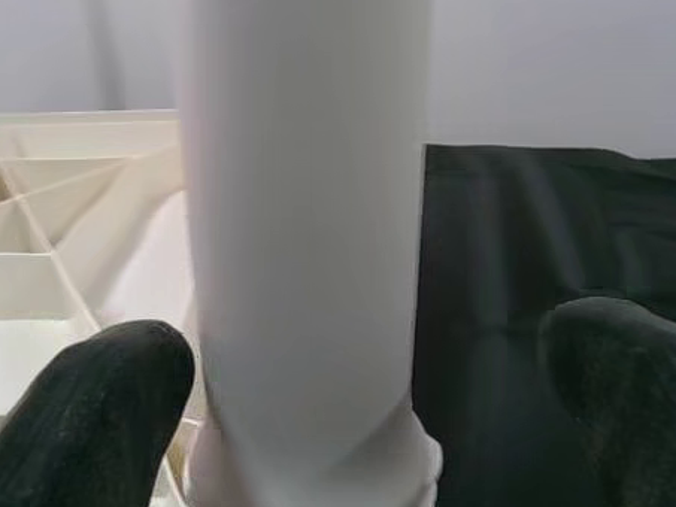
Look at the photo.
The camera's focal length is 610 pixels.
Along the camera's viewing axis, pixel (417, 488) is 10.0 cm out.
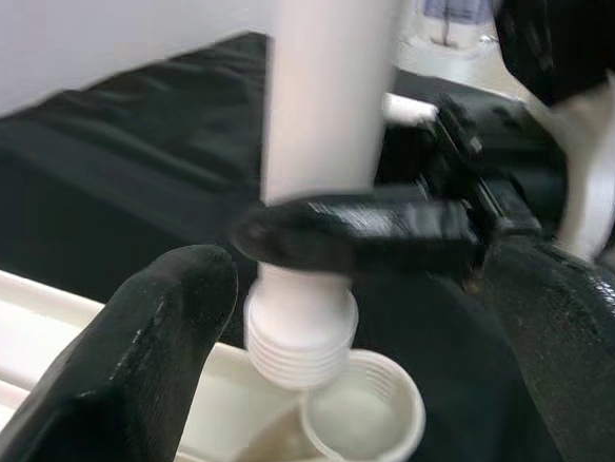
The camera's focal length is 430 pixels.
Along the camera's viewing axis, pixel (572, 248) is 12.7 cm out.
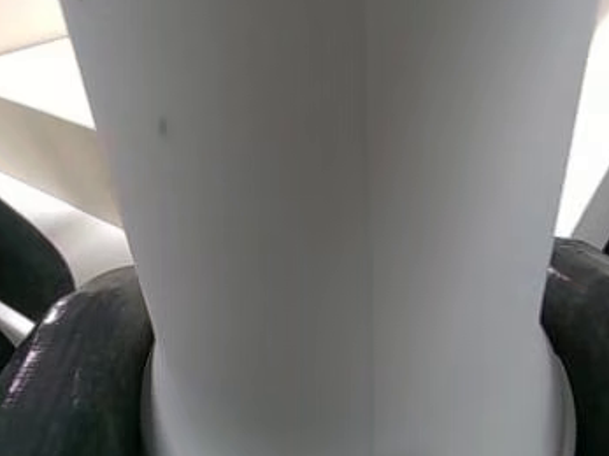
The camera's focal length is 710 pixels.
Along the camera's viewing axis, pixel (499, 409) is 6.2 cm out.
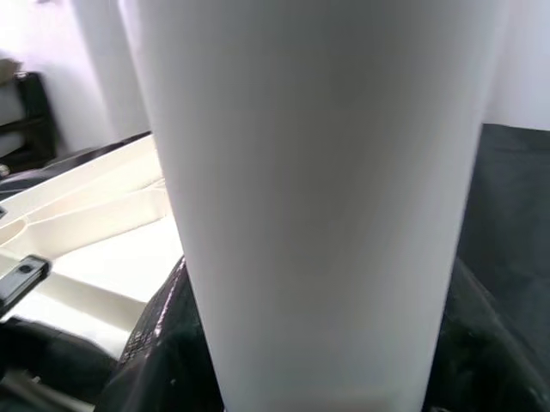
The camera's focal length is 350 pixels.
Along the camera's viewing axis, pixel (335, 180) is 4.9 cm out.
